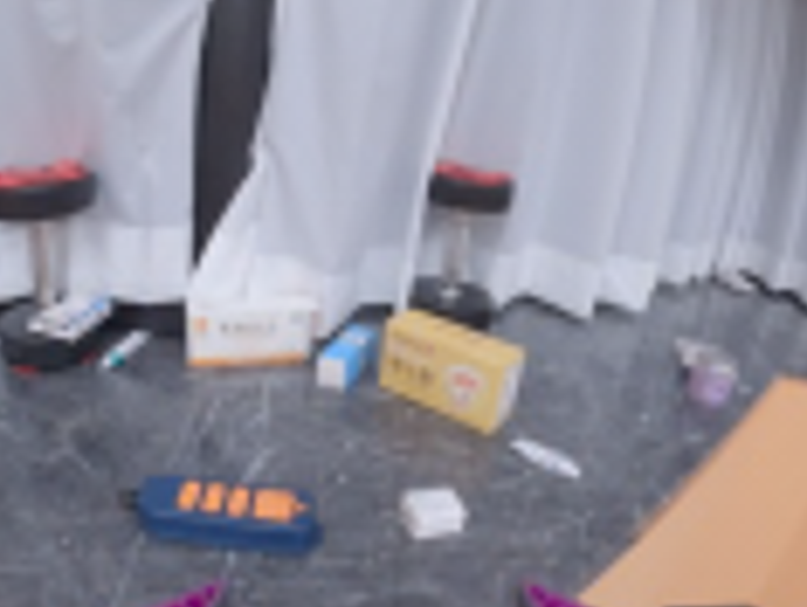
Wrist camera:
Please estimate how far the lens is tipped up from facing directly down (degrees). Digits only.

69

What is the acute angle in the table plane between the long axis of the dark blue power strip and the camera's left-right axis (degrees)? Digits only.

6

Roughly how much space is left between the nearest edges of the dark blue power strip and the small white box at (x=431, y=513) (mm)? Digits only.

94

